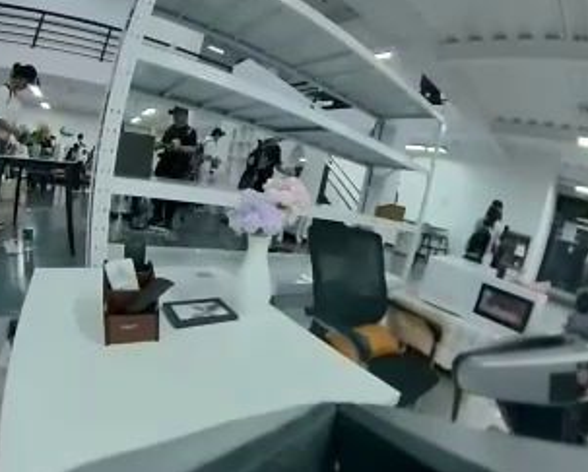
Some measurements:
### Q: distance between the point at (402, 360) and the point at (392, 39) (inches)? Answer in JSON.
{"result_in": 104.8}

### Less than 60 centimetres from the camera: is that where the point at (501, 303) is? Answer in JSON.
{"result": false}

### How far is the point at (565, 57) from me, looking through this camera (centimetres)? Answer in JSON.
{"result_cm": 159.5}

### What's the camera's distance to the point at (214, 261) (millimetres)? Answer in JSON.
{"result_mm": 1499}

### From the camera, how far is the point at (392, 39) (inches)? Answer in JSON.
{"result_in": 92.0}

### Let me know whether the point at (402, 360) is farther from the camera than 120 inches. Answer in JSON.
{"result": false}

